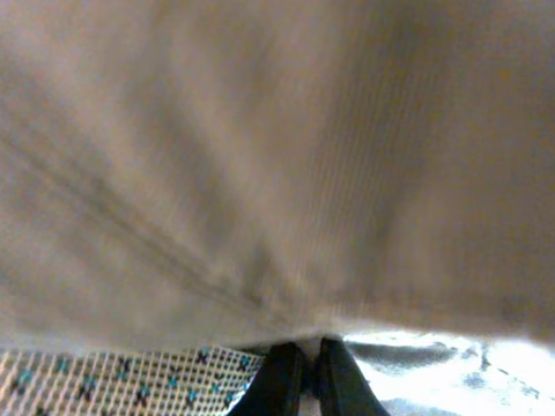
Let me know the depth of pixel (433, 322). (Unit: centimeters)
The distance from the camera to pixel (433, 322) is 11.3 centimeters.

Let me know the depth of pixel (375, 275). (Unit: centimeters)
The distance from the camera to pixel (375, 275) is 11.1 centimeters.

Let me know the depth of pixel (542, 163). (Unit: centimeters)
The distance from the camera to pixel (542, 163) is 10.8 centimeters.

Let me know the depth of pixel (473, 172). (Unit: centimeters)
The distance from the camera to pixel (473, 172) is 10.9 centimeters.

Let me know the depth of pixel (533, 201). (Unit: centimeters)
The distance from the camera to pixel (533, 201) is 11.1 centimeters.

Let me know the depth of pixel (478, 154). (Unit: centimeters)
The distance from the camera to pixel (478, 154) is 10.8 centimeters.

